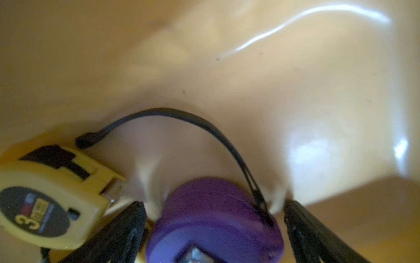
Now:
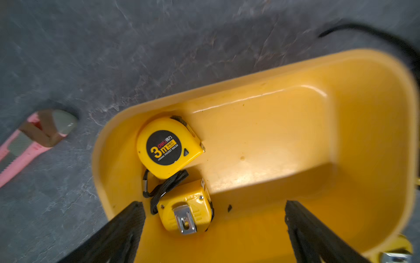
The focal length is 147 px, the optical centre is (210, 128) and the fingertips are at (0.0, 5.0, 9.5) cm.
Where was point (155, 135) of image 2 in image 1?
[6, 198]
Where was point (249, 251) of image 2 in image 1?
out of view
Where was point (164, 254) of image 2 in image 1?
out of view
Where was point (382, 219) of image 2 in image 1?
out of view
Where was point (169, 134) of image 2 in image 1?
[27, 192]
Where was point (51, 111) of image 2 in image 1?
out of view
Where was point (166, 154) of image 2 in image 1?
[46, 222]
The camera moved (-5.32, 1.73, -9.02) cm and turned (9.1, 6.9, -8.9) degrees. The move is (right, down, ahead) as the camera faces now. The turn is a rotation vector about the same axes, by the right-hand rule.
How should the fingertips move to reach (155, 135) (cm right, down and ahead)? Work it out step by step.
Match in image 1: (6, 198)
Lens distortion: small
Corrected for the turn = (6, 198) rotated by (-9.1, -6.9, 8.9) degrees = (-95, 203)
Disparity in x = -95 − 155 = -250 px
Pixels from centre = -95 − 210 = -305 px
Depth = (focal length × move right − pixels from centre × move ahead) / disparity = (147 × (-5.32) − (-305) × (-9.02)) / (-250) = (-782.04 − 2751.1) / (-250) = -3533.14 / (-250) = 14.1 cm
Right of the camera = (x − centre x) × depth / focal length = (155 − 210) × 14.1 / 147 = -5.3 cm
Down from the camera = (y − centre y) × depth / focal length = (135 − 128) × 14.1 / 147 = 0.7 cm
From the fingertips = (right, down, depth) − fingertips = (-5.3, 0.7, 14.1) − (0.0, 5.0, 9.5) = (-5.3, -4.3, 4.6) cm
Would the fingertips close on that exact spot? no
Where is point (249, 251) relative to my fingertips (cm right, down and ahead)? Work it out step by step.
Match in image 1: out of view, so can't triangulate
Depth ≈ 14.9 cm
Right of the camera ≈ 3.9 cm
Down from the camera ≈ 11.6 cm
From the fingertips = (right, down, depth) − fingertips = (3.9, 11.6, 14.9) − (0.0, 5.0, 9.5) = (3.9, 6.6, 5.4) cm
Would the fingertips close on that exact spot? no
